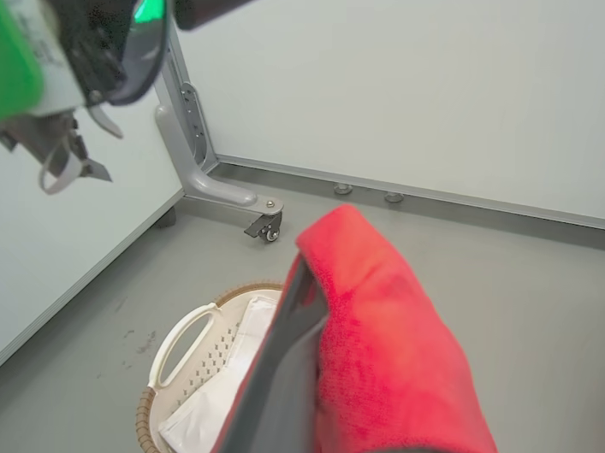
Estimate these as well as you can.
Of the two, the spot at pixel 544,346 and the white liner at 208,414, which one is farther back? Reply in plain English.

I think the spot at pixel 544,346.

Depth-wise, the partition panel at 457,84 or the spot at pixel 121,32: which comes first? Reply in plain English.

Looks like the spot at pixel 121,32.

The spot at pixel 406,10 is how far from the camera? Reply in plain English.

Estimated at 56.8 cm.

